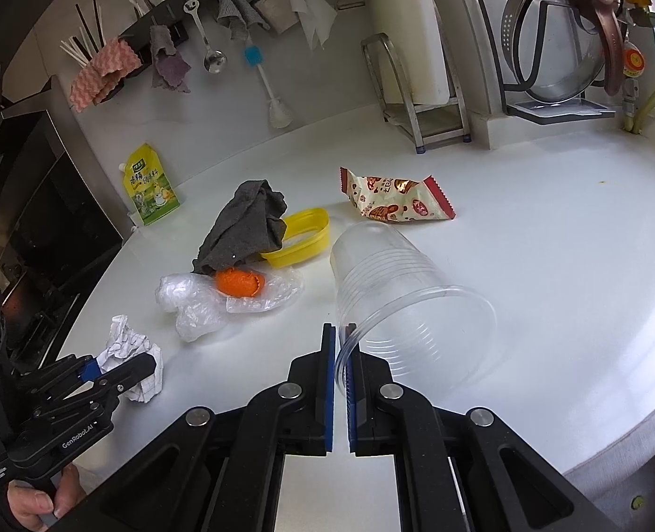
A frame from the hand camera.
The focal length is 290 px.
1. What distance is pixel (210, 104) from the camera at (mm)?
~489mm
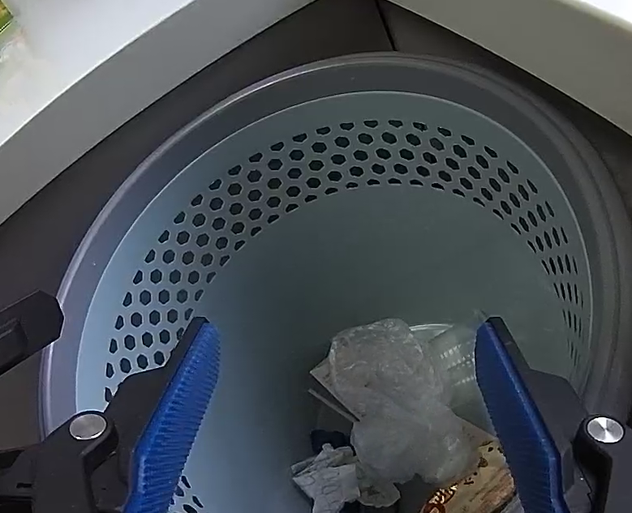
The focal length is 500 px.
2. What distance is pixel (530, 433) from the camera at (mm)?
~79mm
